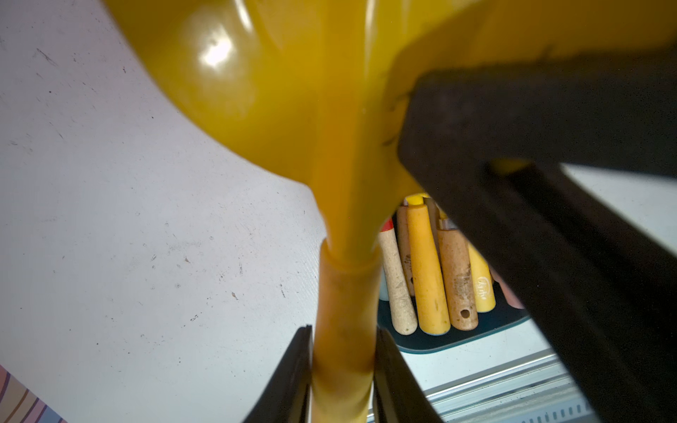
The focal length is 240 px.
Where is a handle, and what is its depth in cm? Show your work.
Pixel: (455, 256)
Endpoints: (450, 230), (465, 330)
Size in the image = sqrt((465 - 450)**2 + (330 - 230)**2) = 101 px
True size ~ 7.8 cm
Depth = focal length * true size / size in the image = 240 * 7.8 / 101 = 18.5 cm
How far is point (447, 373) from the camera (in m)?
0.315
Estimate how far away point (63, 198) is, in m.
0.235
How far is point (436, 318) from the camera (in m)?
0.195
